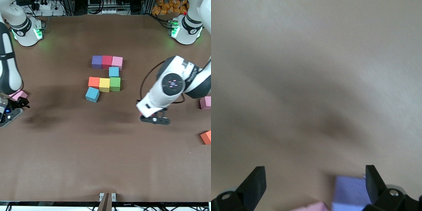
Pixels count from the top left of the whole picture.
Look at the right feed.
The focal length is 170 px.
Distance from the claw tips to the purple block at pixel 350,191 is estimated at 7.2 cm.
